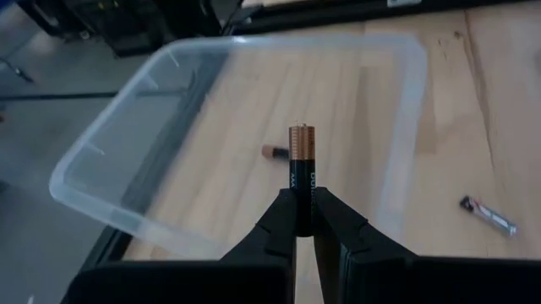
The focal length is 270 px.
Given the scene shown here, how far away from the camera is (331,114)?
36.5 centimetres

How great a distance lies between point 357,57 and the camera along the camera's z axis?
415 mm

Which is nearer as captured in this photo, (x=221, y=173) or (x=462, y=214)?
(x=462, y=214)

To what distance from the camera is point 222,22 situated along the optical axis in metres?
2.357

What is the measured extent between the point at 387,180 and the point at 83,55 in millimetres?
3630

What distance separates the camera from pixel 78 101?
7.884 ft

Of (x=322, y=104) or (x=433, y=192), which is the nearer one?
(x=433, y=192)

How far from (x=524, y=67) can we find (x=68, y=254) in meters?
1.925

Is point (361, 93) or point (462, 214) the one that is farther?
point (361, 93)

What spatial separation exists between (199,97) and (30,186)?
2161 mm

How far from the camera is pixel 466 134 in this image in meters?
0.294

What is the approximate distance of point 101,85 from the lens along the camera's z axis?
2437 mm

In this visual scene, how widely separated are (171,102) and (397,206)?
0.271m

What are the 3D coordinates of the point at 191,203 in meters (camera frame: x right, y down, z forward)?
(-0.103, 0.062, 0.348)

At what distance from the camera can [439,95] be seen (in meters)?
0.332

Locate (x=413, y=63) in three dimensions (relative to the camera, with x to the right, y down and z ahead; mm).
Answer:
(90, -58, 174)

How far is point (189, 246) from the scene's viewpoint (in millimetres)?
147
